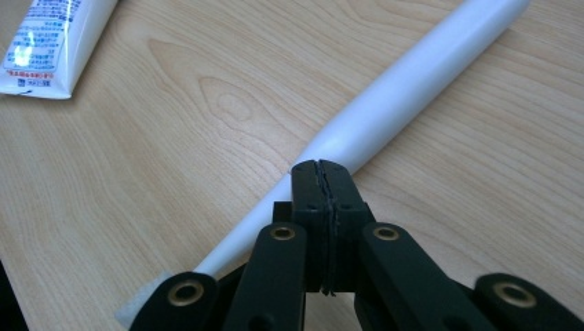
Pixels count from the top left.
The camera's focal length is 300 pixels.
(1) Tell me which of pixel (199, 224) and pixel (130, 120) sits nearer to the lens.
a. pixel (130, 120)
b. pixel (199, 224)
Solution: b
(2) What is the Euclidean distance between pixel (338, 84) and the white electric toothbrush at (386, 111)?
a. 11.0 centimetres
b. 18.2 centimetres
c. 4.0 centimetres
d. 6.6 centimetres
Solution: c
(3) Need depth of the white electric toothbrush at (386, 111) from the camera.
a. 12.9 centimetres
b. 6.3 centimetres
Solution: a
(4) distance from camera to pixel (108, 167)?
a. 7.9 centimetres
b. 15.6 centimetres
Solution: b
